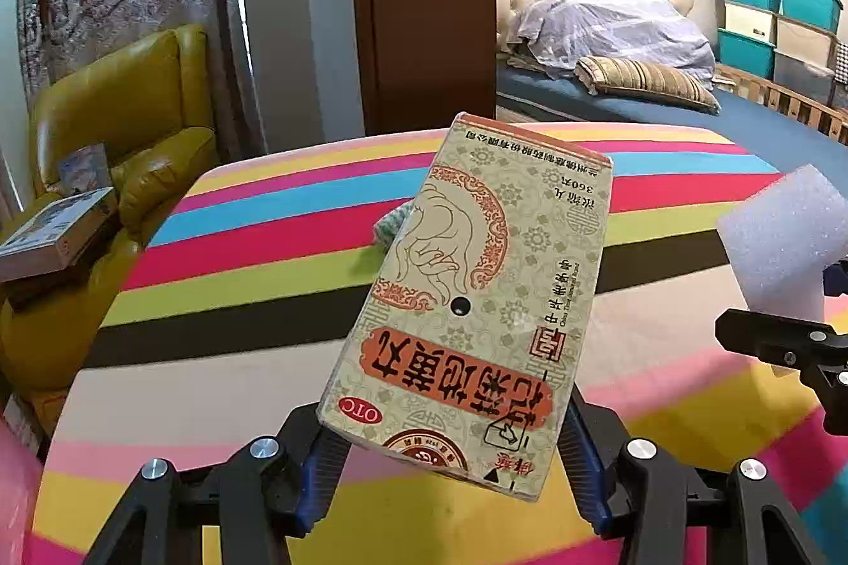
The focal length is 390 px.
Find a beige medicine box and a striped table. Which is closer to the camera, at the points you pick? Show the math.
Beige medicine box: at (479, 294), depth ≈ 9.5 cm
Striped table: at (231, 263), depth ≈ 26.8 cm
Depths: 9.5 < 26.8
Closer to the camera: beige medicine box
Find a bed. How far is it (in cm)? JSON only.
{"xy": [624, 108], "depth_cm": 114.7}
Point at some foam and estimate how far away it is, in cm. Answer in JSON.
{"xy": [785, 243], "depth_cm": 11.7}
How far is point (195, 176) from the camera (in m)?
0.77
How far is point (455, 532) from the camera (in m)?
0.13
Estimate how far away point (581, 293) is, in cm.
9.7
